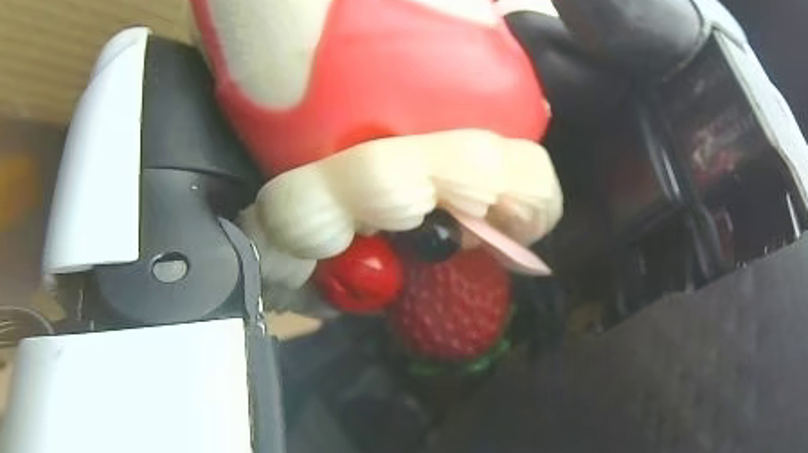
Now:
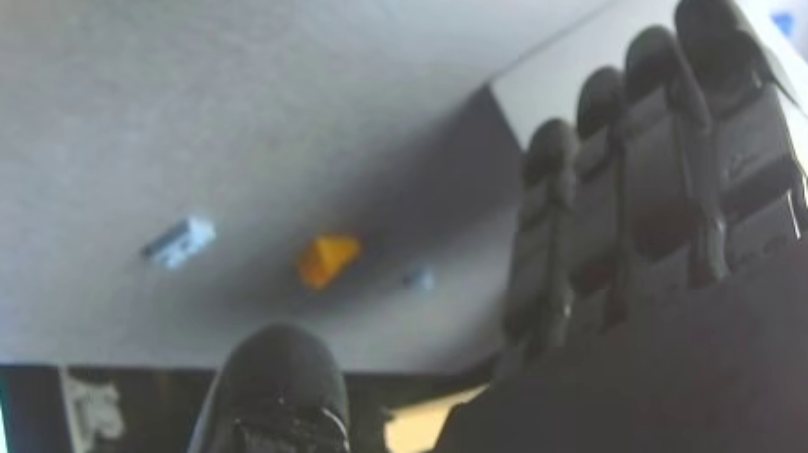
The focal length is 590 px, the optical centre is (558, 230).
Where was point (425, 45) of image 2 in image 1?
out of view
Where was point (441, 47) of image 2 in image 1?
out of view
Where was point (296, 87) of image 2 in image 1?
out of view
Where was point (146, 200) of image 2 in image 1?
out of view
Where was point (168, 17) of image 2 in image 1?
out of view
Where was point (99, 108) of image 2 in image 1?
out of view
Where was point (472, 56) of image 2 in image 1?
out of view
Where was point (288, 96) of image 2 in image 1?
out of view
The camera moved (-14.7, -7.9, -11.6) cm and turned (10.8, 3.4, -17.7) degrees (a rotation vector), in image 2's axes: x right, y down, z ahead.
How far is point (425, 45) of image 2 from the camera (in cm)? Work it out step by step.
Match in image 1: out of view, so can't triangulate
Depth by eye ≈ 29.1 cm
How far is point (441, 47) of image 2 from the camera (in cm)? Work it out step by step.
Match in image 1: out of view, so can't triangulate
Depth by eye ≈ 29.6 cm
